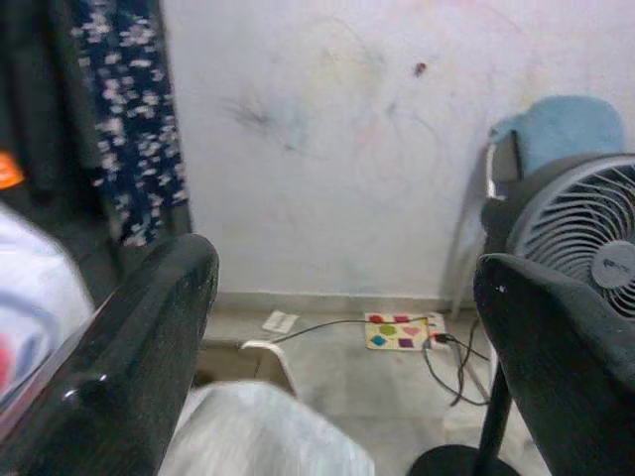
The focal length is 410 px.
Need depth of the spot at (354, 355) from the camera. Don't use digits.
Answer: one thousand two hundred fifty-seven millimetres
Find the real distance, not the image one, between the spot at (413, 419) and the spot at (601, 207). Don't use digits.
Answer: seven hundred fifty-three millimetres
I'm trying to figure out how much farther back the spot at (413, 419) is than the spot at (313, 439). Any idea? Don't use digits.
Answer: seven hundred seventy-four millimetres
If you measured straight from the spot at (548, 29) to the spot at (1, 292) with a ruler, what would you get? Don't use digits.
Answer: one thousand three hundred fifty-one millimetres
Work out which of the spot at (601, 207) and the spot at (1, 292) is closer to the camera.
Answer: the spot at (1, 292)
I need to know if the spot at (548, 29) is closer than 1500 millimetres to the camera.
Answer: yep
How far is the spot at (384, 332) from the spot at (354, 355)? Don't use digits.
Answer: one hundred fifty-two millimetres
